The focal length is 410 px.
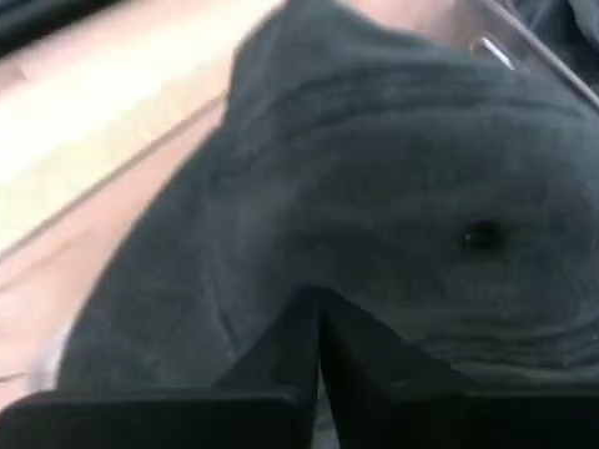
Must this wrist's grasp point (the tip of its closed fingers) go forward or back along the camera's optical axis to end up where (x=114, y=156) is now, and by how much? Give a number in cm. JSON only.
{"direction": "forward", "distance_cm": 11.3}

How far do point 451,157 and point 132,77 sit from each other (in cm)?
20.5

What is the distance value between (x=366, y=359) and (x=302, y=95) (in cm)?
7.1

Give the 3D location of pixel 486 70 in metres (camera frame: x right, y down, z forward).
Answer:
(0.045, -0.038, 0.102)

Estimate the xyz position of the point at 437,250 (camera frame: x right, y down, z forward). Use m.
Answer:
(0.035, 0.007, 0.106)

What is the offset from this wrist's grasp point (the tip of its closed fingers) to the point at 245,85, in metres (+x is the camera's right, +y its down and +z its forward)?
(-0.020, -0.063, 0.015)

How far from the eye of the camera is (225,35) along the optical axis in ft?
0.825

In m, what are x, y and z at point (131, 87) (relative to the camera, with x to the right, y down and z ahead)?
(-0.100, -0.081, 0.234)

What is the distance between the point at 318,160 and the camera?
10.6 centimetres

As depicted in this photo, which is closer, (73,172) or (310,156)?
(310,156)

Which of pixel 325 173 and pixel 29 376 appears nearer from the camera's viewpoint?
pixel 325 173

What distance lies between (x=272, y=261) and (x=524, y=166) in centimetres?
6.6

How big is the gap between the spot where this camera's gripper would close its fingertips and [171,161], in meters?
0.152

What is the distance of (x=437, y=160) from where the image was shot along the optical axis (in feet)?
0.332

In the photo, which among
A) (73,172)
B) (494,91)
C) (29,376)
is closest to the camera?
(494,91)

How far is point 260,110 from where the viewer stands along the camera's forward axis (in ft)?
0.380

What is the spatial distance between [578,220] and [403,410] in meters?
0.077

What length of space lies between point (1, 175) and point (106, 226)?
2.54 inches

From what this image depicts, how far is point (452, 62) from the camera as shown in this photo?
102 millimetres

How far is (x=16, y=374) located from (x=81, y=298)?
1.84 inches

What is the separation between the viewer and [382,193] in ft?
0.344

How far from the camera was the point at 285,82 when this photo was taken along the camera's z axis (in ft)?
0.368

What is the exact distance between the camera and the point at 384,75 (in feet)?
0.340

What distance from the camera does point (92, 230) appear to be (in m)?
0.212

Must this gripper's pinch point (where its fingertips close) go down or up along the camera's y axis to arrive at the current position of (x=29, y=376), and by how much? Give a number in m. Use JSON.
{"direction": "down", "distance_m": 0.056}

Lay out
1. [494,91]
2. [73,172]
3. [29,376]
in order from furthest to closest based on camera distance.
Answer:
[73,172], [29,376], [494,91]
